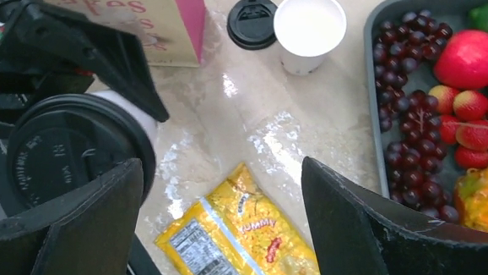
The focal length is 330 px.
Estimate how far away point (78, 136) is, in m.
0.186
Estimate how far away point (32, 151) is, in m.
0.190
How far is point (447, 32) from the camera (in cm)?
45.9
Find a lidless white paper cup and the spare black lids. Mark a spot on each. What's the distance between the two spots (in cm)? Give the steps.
Lidless white paper cup: pixel (309, 27), depth ≈ 41.3 cm
Spare black lids: pixel (252, 22), depth ≈ 52.5 cm
Difference across the image ≈ 7.4 cm
Depth difference = 52.5 − 41.3 = 11.2 cm
Straight-line distance = √(difference across the image² + depth difference²) = √(7.4² + 11.2²) = 13.4 cm
